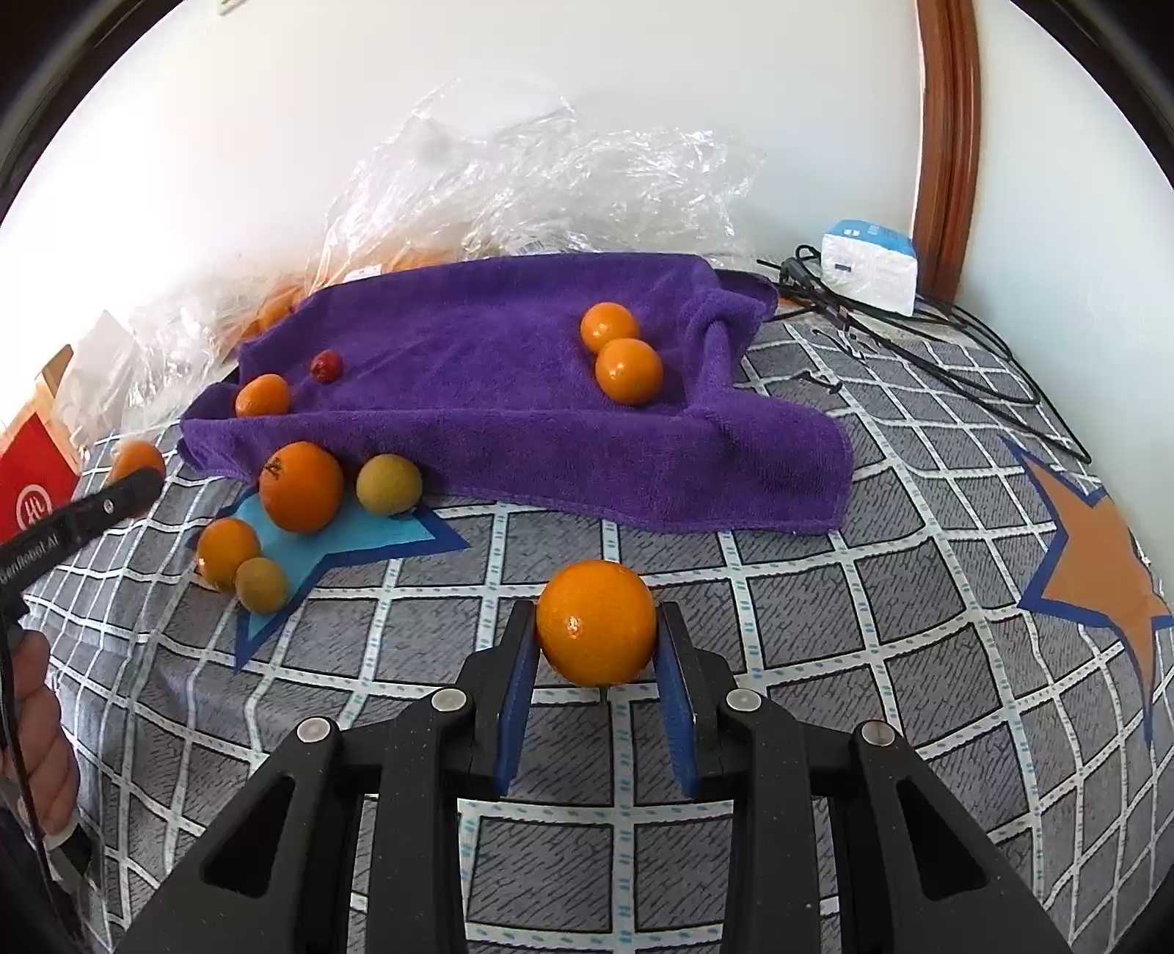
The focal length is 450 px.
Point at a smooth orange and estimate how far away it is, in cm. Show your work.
Position in the image: (596, 614)
Edge pixels: (596, 560), (596, 686)
Span in pixels = 686 - 560 = 126 px
Actual span ~ 3.0 cm
Depth = focal length * actual span / span in pixels = 450 * 3.0 / 126 = 10.7 cm
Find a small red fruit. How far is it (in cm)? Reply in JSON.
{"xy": [328, 365], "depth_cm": 25.0}
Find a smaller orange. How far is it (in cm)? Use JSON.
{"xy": [629, 372], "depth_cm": 19.6}
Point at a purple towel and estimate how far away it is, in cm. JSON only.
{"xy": [467, 376], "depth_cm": 24.1}
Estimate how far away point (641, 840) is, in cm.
9.3
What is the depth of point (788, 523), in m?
0.155
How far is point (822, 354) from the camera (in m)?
0.242
